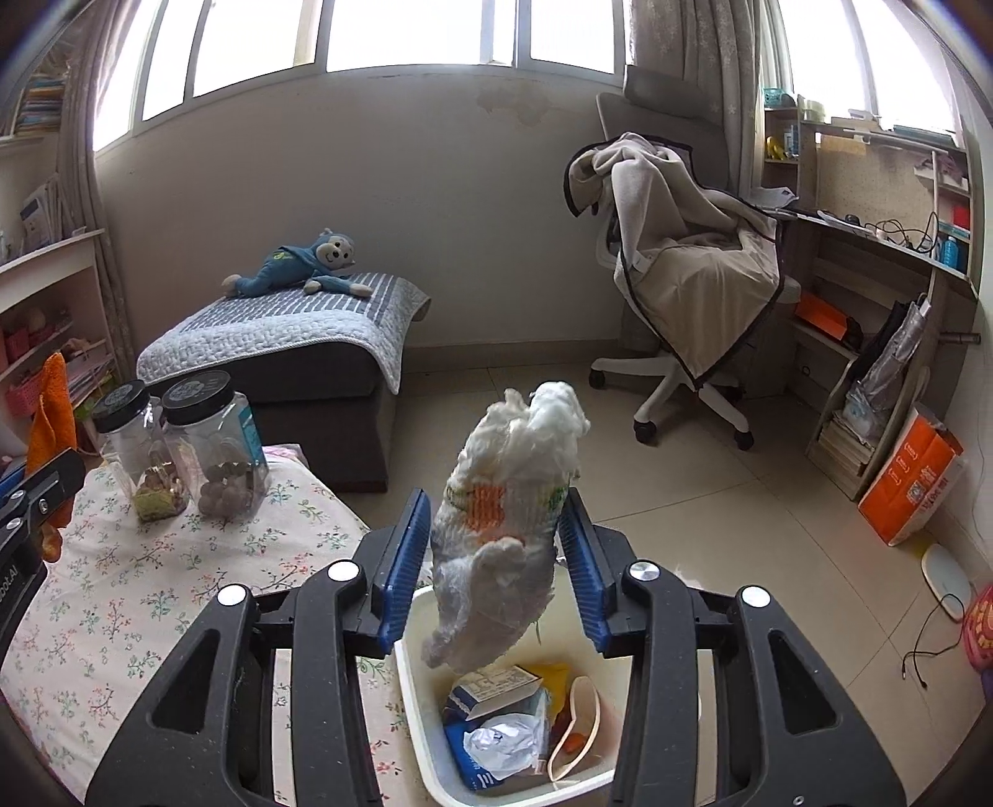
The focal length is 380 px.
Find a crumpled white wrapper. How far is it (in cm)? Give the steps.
Pixel: (506, 522)
Edges: (436, 511), (554, 538)
Span in pixels = sqrt((554 - 436)**2 + (538 - 511)**2) = 121 px
True span ~ 3.4 cm
Distance from the camera = focal length * true span / span in pixels = 380 * 3.4 / 121 = 10.7 cm
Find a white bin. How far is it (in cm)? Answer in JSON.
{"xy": [416, 696], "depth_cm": 23.4}
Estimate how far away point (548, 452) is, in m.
0.10
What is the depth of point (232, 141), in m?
0.77
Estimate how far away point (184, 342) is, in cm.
56.1
